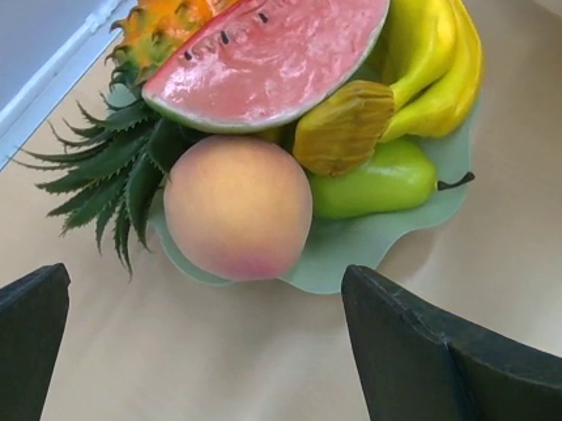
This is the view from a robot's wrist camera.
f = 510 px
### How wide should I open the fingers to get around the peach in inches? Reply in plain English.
2.8in

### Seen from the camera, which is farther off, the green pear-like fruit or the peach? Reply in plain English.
the green pear-like fruit

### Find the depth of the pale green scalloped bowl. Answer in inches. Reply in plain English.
I'd say 11.8in.

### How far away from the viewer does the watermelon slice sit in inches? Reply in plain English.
Somewhere near 9.2in.

